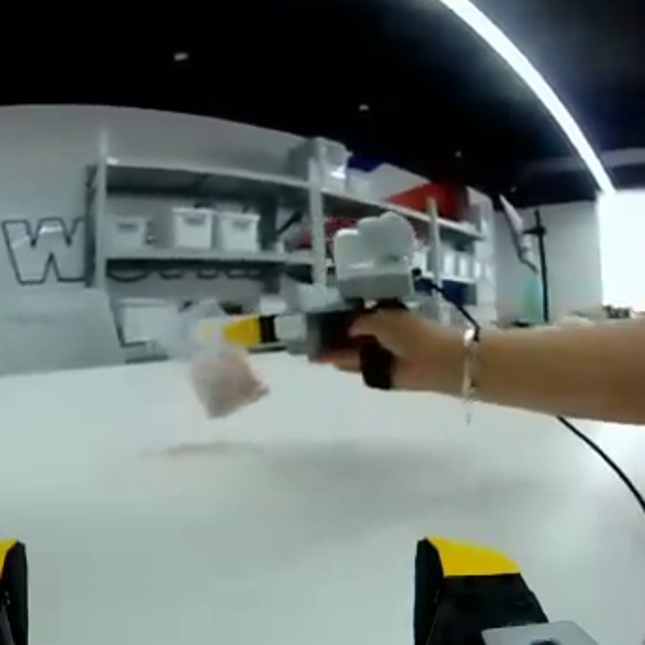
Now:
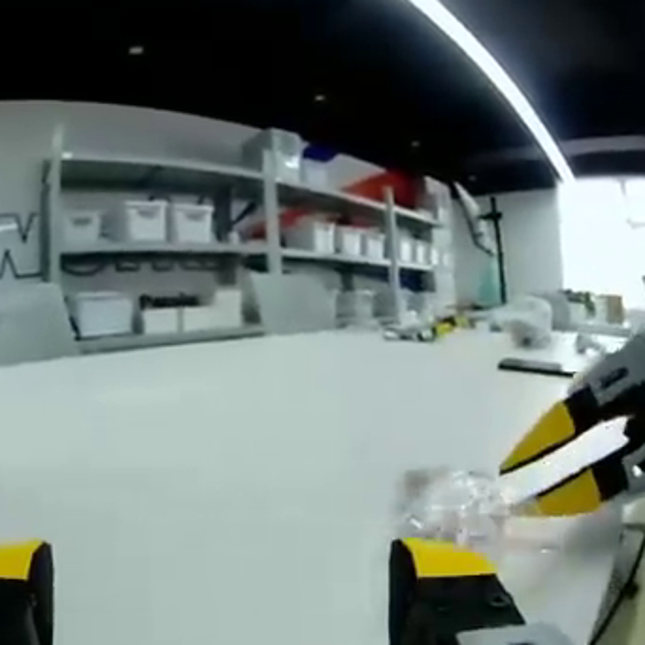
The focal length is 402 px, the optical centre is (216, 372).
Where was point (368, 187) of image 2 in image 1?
[412, 198]
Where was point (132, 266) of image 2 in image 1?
[178, 273]
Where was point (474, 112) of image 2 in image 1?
[516, 123]
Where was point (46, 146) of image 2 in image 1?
[91, 151]
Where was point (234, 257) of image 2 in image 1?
[279, 266]
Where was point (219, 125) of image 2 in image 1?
[264, 133]
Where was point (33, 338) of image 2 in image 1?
[76, 343]
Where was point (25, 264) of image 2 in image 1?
[69, 269]
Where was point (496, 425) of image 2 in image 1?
[548, 457]
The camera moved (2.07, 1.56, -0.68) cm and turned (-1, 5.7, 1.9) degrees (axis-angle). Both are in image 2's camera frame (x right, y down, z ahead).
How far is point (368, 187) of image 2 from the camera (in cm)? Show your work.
Match in image 1: (412, 198)
Lens distortion: too large to triangulate
Estimated depth: about 427.5 cm
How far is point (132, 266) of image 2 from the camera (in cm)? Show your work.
Match in image 1: (178, 273)
Lens distortion: small
Without the rotation = (178, 273) rotated by (1, -5.7, -1.9) degrees = (133, 266)
Parallax in x = 133 - 132 = 1 px, too small to triangulate
Estimated depth: about 300.6 cm
